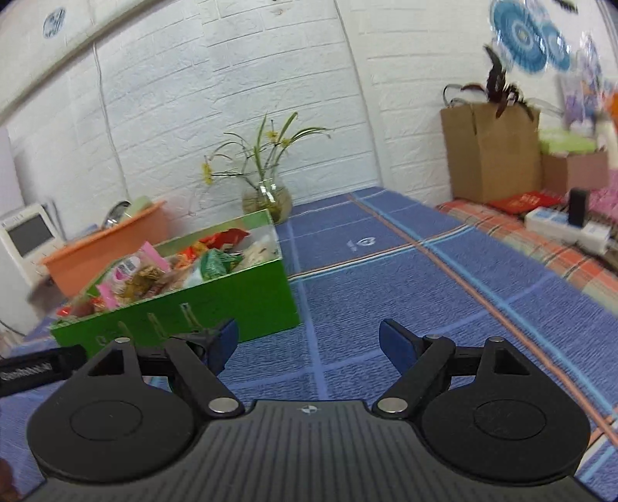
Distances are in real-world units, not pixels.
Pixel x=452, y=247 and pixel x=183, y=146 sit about 621 millimeters from each other.
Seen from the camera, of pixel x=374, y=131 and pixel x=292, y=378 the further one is pixel x=374, y=131.
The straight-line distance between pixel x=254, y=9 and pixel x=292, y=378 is 767 millimeters.
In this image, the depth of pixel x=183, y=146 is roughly 619 millimeters.
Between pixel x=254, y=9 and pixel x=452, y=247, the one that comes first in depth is pixel x=452, y=247.
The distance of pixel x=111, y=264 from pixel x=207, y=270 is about 269 millimeters.
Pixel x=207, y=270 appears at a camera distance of 232 millimeters.
